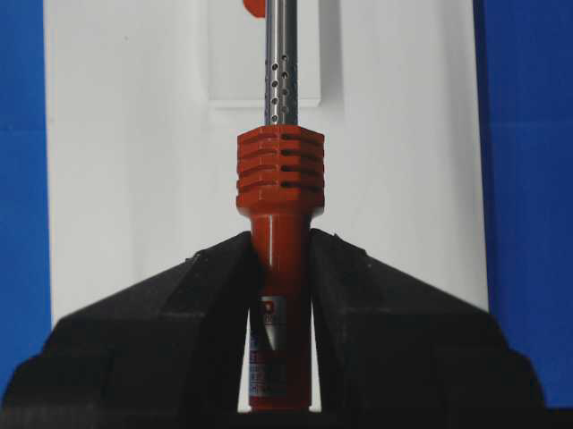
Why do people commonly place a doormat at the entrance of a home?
A doormat allows people to wipe dirt and moisture from their shoes before entering.
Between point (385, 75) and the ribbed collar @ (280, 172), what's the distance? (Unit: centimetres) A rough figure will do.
19 centimetres
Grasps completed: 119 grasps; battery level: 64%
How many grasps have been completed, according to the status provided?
A total of 119 grasps have been completed.
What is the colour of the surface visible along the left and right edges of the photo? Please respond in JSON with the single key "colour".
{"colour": "blue"}
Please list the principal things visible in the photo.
Red-handled tool with perforated metal shaft, black gripper fingers, white panel, blue background
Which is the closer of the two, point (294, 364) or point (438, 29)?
point (294, 364)
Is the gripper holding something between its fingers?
Yes, the gripper is holding an object between its fingers.
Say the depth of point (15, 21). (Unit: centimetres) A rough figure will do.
31 centimetres
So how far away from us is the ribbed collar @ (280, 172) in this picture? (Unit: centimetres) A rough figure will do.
15 centimetres
